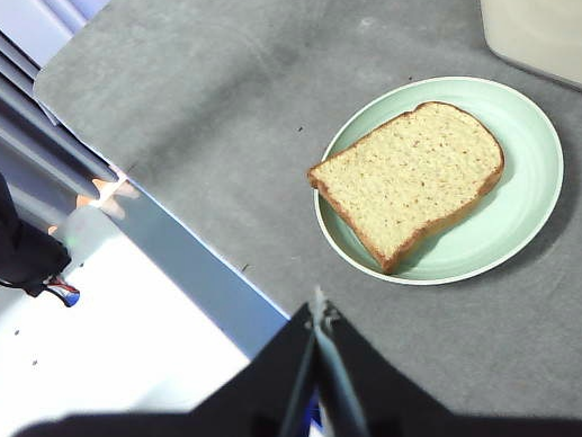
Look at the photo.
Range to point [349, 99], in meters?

Maybe 0.512 m.

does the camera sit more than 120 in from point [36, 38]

no

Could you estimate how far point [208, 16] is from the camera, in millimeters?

Estimated at 679 mm.

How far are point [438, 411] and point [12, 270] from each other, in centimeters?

Best guess: 51.2 cm.

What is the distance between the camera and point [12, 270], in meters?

0.502 m from the camera.

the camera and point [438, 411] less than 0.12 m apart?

yes

